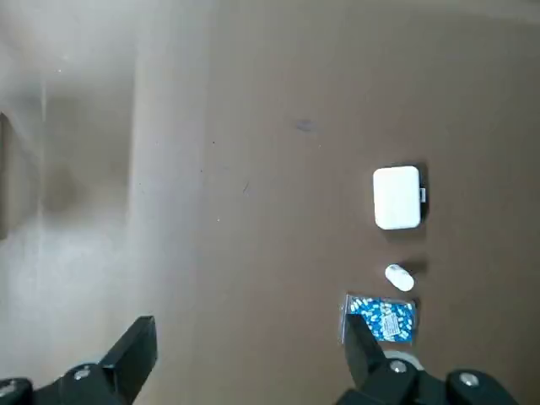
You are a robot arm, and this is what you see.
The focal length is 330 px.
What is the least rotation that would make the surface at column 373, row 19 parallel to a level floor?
0°

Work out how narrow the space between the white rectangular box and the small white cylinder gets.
7 cm

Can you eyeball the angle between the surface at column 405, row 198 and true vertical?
82°

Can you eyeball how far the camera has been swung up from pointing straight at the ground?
6°

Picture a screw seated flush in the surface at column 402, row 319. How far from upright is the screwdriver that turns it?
5°

